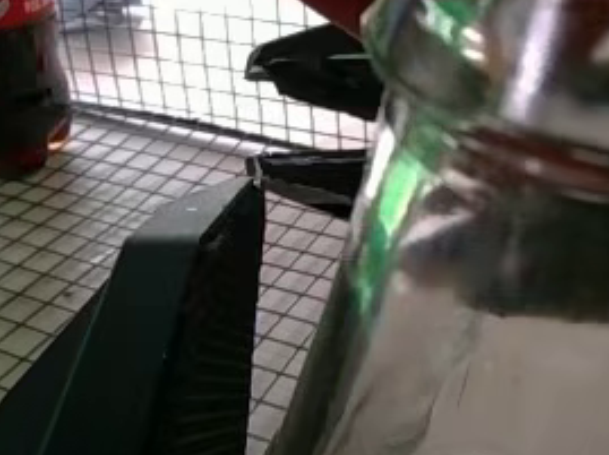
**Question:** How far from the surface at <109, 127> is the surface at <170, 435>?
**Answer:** Around 37.1cm

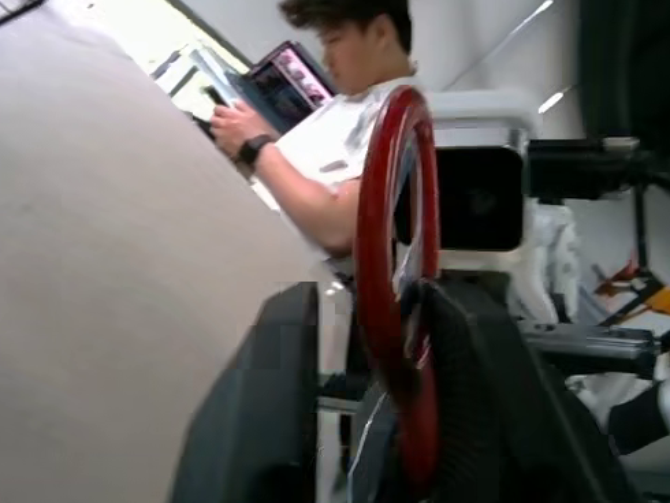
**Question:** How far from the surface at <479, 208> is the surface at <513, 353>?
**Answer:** Around 10.0cm

